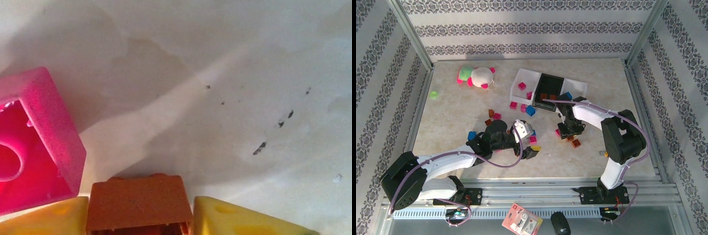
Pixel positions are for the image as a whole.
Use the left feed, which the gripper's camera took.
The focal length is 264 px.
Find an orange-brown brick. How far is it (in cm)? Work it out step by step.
Location: (136, 204)
Edge pixels: (87, 220), (192, 220)
Size in the image = 192 - 87 = 105 px
Actual size: about 3.2 cm
Distance from the camera = focal length * actual size / size in the image = 264 * 3.2 / 105 = 8.0 cm
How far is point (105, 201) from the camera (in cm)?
8.5
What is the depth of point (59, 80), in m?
0.080
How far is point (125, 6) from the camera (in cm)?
7.1
